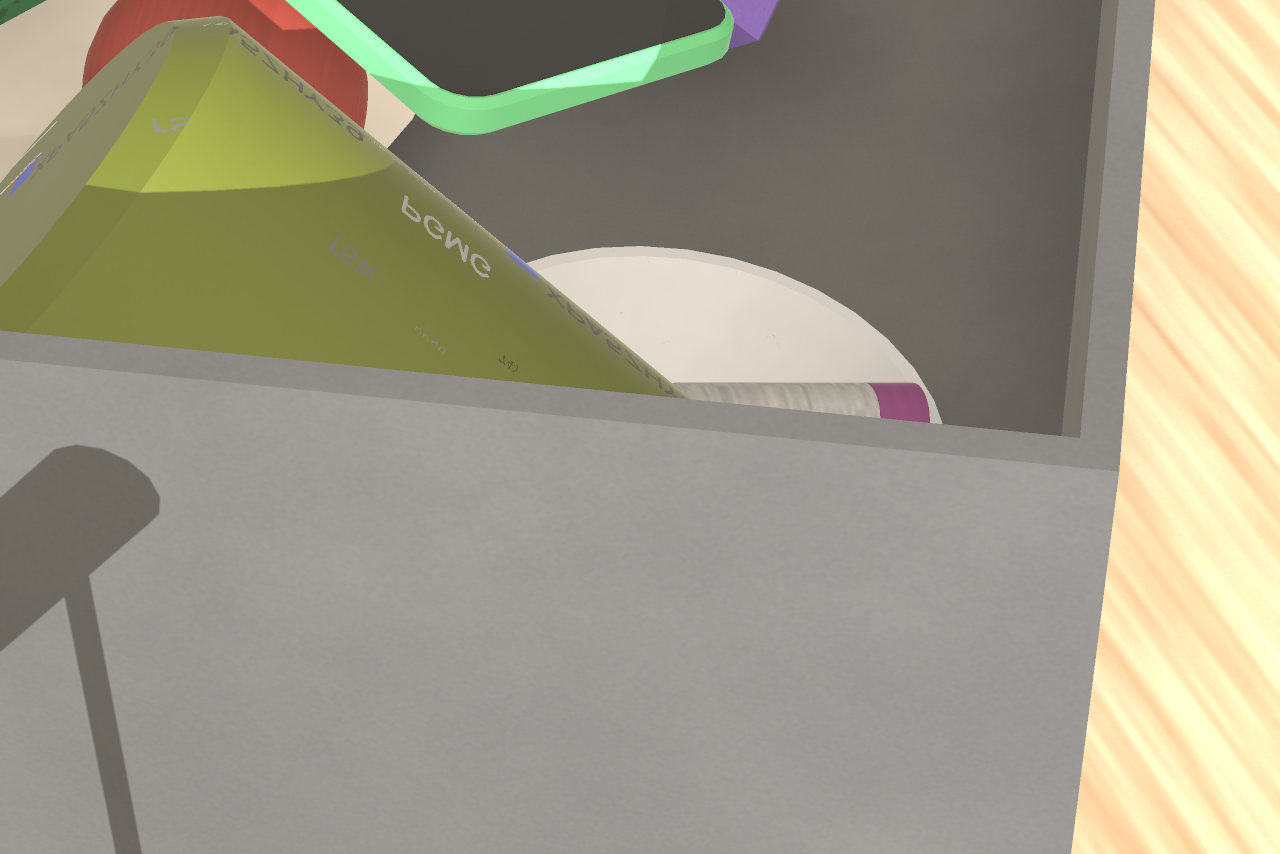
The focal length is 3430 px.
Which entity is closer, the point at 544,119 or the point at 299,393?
the point at 299,393

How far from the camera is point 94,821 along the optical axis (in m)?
0.462

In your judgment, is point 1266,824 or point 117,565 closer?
point 117,565

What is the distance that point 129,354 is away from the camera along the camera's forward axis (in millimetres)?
400

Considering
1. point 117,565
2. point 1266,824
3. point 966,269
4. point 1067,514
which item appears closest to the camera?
point 1067,514

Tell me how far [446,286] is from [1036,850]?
0.137 m

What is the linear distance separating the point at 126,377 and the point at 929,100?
392 millimetres

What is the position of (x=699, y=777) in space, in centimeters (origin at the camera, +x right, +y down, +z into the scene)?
(0.8, 4.4, 43.5)

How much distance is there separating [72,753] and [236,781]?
22 mm

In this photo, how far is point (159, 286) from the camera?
0.494m

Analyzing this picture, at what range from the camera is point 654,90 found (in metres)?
0.768

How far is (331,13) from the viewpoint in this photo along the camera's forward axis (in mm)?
623

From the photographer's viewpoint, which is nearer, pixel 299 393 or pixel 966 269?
pixel 299 393

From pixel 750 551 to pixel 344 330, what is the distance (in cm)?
12.0

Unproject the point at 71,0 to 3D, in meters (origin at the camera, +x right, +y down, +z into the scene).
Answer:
(-0.124, -0.093, 0.748)

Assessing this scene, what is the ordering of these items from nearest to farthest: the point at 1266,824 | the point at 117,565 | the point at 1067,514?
1. the point at 1067,514
2. the point at 117,565
3. the point at 1266,824

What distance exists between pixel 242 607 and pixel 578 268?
0.264 m

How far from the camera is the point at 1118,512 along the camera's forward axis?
680 millimetres

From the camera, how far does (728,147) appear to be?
754mm

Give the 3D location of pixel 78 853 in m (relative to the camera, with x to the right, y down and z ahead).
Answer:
(-0.077, 0.058, 0.468)

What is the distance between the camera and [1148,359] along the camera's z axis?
2.330 ft

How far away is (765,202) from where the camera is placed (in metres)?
0.741

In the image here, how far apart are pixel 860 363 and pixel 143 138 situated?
21.3 centimetres
